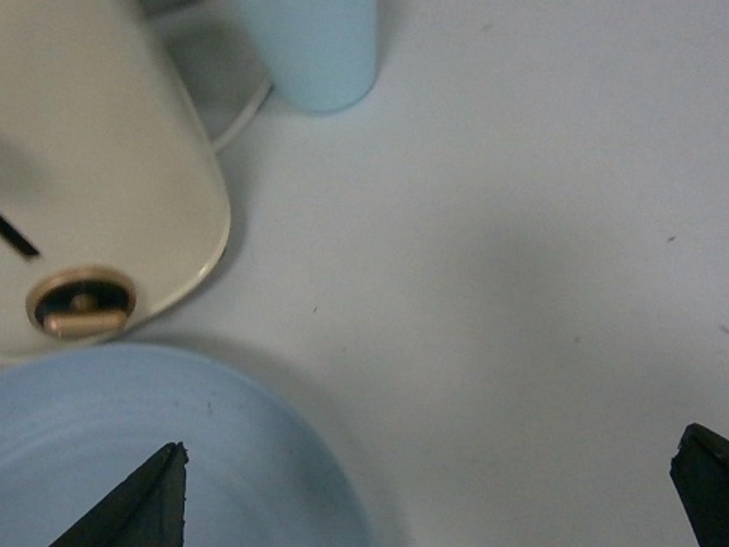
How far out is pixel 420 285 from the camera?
10.39 inches

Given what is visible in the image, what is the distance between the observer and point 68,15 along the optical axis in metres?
0.174

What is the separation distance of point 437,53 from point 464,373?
7.73 inches

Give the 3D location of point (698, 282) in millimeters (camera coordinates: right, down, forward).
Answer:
(138, 4, 248)

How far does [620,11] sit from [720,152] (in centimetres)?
11.2

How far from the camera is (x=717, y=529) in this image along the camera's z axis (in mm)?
88

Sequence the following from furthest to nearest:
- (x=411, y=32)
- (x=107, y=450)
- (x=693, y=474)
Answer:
(x=411, y=32), (x=107, y=450), (x=693, y=474)

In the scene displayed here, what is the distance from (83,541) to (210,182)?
0.200 metres

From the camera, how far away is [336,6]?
0.277 meters

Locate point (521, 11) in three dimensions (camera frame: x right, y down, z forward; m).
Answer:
(0.091, -0.151, 0.355)

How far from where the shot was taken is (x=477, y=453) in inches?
8.68

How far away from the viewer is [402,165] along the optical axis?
11.98 inches

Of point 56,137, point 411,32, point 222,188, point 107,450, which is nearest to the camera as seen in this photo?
point 56,137

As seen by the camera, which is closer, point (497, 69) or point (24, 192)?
point (24, 192)

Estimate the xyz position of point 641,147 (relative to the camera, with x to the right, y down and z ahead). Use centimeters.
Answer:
(13.2, -6.0, 29.1)

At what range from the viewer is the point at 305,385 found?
0.799ft

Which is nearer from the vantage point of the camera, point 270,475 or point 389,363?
point 270,475

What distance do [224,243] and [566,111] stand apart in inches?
7.24

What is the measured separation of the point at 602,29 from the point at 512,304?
0.184 m

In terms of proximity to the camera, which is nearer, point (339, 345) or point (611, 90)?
point (339, 345)

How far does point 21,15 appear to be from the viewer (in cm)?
16.3

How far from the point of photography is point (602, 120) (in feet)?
0.993

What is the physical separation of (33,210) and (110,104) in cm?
4.3
